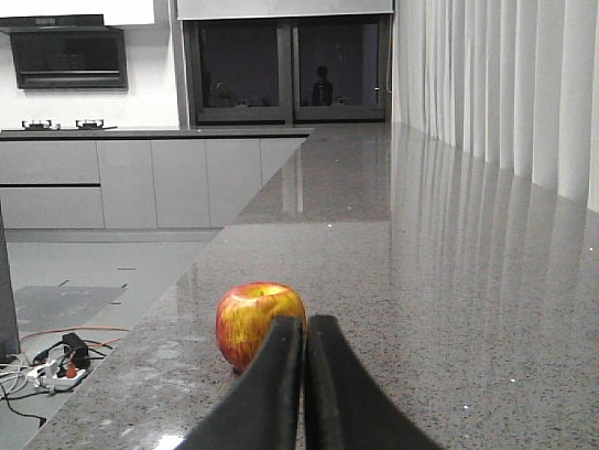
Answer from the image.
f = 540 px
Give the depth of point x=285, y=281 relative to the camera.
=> 64.7 centimetres
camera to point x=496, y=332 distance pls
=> 49.4 centimetres
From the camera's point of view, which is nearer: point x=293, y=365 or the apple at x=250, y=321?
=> point x=293, y=365
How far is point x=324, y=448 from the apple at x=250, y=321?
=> 33.4 centimetres
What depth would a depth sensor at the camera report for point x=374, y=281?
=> 63.6 centimetres
